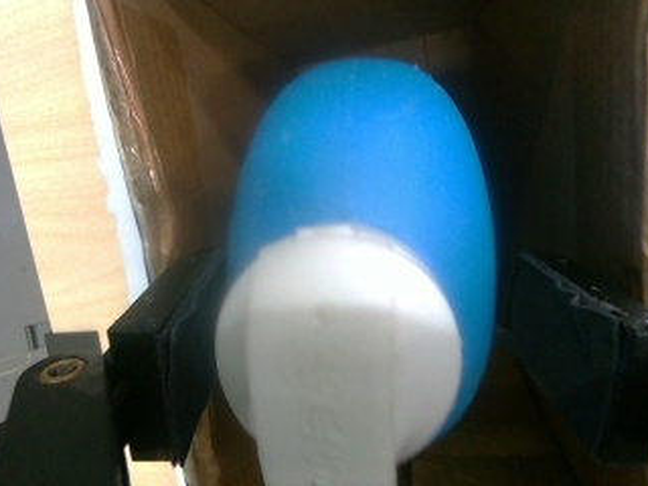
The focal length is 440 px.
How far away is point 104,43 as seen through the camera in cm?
8.2

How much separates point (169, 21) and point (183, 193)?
0.04 m

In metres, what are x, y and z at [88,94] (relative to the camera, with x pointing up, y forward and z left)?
(0.094, 0.273, 0.148)

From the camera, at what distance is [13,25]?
278mm

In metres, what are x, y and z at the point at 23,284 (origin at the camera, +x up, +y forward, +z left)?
(-0.096, 1.011, 0.699)

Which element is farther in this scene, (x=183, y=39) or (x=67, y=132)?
(x=67, y=132)

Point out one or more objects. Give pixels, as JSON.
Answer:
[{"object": "blue-and-white bottle", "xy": [363, 203]}]

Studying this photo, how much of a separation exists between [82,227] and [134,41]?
24.3cm

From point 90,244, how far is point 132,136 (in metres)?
0.24

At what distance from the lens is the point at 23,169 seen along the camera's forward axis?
0.29 metres

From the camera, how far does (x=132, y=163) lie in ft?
0.28

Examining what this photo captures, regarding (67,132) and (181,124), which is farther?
(67,132)

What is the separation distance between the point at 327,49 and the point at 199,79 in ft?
0.36

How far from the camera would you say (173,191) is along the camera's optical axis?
0.10 metres

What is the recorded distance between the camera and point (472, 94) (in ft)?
0.74

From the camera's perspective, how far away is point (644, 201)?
0.07 m

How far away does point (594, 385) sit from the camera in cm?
6.9

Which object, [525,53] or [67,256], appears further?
[67,256]
